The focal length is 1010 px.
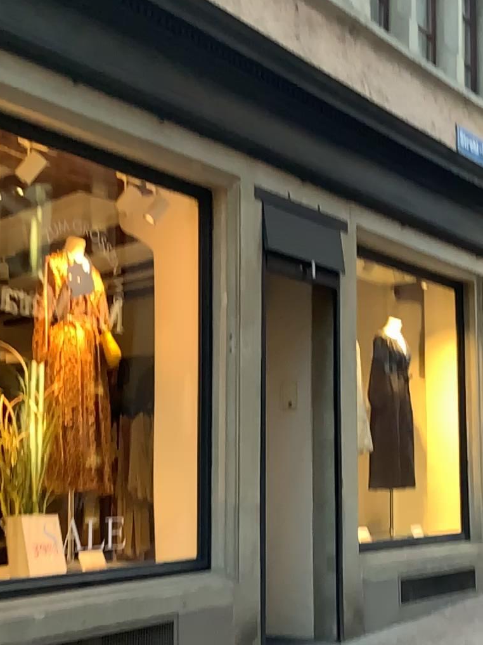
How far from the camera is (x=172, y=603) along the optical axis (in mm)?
4660

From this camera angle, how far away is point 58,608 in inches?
162

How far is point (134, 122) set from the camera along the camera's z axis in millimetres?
4662

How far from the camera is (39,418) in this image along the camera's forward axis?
4.84m

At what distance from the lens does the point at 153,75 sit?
4777 millimetres

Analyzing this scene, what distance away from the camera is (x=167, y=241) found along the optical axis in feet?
16.1

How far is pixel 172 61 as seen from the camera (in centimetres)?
488

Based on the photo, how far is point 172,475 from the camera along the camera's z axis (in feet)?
15.6

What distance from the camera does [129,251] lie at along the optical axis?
16.0 ft

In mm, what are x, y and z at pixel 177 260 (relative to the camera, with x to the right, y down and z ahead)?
(-302, -288, 4893)
